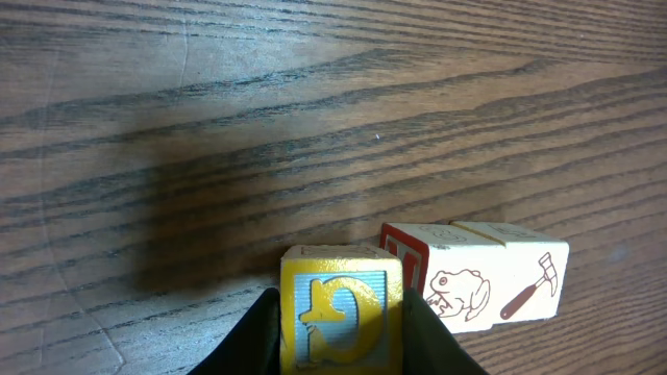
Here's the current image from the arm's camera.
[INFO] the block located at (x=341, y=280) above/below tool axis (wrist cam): 1.8 cm up.
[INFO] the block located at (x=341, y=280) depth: 7.9 cm.
